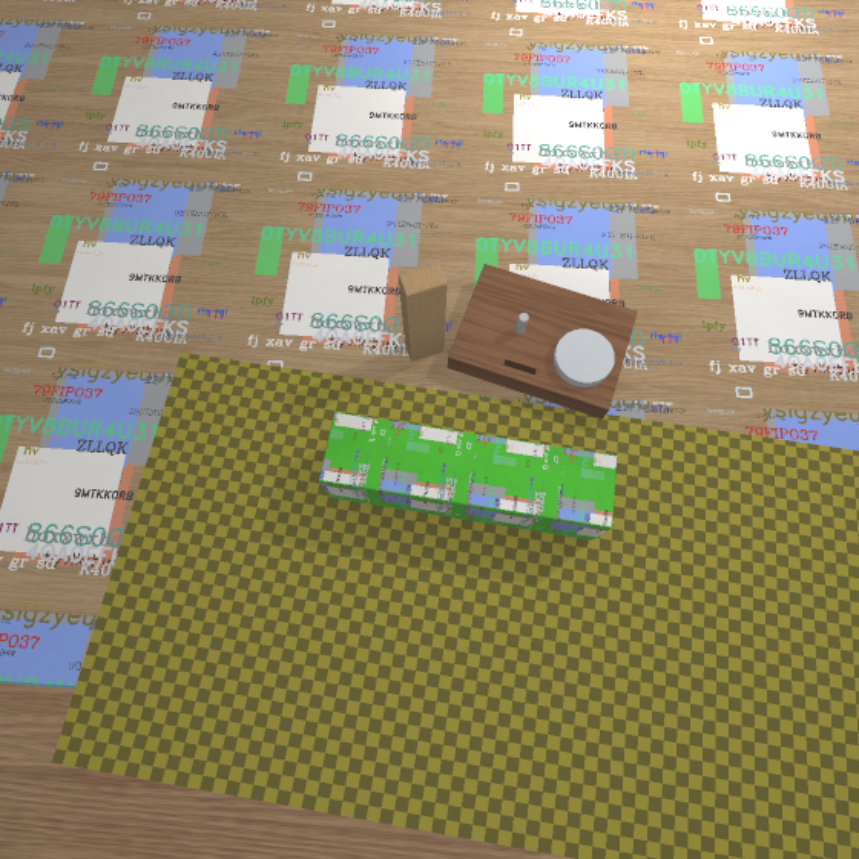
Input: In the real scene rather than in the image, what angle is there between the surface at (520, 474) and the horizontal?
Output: 0°.
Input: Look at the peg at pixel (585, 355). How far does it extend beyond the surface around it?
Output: 0.9 cm.
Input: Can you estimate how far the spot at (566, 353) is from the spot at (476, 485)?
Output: 13.7 cm.
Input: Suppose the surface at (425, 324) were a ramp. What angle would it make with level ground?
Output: 90°.
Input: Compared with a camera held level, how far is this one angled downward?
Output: 71°.
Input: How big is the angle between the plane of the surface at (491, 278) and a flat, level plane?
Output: 0°.
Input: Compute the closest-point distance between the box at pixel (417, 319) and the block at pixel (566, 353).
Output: 0.8 cm.
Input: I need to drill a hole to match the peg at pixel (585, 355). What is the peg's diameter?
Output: 4.6 cm.
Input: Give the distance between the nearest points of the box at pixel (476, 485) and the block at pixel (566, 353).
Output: 4.7 cm.
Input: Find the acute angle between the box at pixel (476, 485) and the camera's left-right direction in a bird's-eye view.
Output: 9°.
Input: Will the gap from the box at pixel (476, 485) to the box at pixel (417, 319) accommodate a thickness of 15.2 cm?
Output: No.
